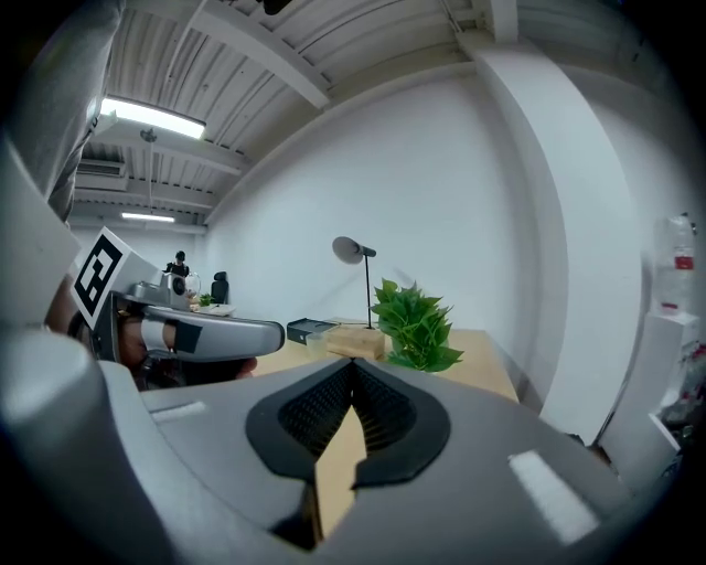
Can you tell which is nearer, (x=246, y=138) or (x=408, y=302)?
(x=408, y=302)

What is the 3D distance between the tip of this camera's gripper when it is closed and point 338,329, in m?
0.611

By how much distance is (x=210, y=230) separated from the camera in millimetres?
3006

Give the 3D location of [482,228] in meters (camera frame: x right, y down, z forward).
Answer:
(0.669, -0.258, 0.727)

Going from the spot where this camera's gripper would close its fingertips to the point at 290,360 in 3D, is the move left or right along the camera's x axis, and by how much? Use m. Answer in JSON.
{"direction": "left", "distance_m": 0.227}

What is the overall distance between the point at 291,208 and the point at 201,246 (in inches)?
151.75

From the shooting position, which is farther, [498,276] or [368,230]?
[368,230]

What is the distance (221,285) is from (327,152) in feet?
8.402

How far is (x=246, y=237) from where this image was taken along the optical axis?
1976 mm

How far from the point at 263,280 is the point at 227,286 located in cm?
124.4

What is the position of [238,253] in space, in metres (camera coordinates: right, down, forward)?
(-1.661, -0.363, 2.110)

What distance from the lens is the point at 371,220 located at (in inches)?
42.01

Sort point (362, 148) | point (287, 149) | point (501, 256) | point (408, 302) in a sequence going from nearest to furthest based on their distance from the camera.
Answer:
point (408, 302) < point (501, 256) < point (362, 148) < point (287, 149)

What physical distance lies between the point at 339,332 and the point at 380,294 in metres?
0.330

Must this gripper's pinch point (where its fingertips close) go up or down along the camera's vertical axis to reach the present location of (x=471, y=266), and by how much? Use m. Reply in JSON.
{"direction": "up", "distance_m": 0.116}

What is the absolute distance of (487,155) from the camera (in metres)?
0.662

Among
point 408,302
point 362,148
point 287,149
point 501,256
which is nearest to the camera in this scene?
point 408,302

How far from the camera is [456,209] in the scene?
2.602 feet

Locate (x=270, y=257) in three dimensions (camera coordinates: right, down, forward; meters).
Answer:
(-0.893, -0.223, 1.670)

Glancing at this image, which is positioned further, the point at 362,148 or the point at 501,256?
the point at 362,148

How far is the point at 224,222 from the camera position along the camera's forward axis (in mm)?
2473

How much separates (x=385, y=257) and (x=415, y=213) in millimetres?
321

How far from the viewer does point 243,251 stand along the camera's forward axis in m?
2.035

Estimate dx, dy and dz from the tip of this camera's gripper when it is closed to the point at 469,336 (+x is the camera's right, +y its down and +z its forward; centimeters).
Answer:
(56.5, 22.7, 58.6)

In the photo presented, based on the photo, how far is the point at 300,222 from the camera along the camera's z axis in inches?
55.59

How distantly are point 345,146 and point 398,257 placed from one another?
3.360 ft

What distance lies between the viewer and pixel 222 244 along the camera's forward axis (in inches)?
98.84
